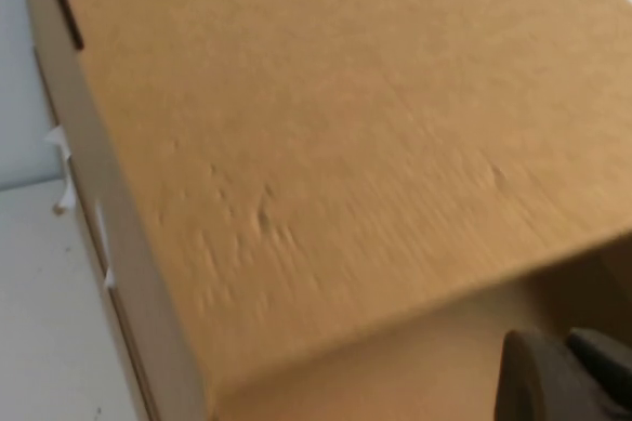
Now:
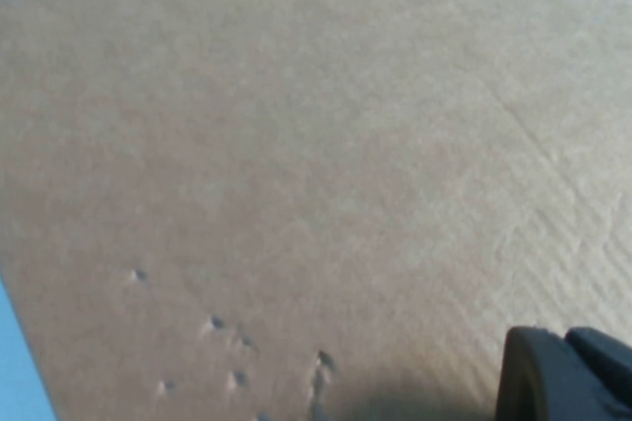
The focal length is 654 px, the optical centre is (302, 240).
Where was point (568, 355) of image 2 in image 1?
on the gripper
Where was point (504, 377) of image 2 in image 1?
on the gripper
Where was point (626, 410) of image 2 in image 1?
on the gripper
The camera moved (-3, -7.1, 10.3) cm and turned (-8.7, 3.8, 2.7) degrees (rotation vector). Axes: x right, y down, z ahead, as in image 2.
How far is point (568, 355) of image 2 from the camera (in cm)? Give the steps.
Match in image 1: it moves with the camera, so can't triangulate
Depth: about 10.5 cm
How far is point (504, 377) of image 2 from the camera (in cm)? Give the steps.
Match in image 1: it moves with the camera, so can't triangulate
Depth: about 11.5 cm
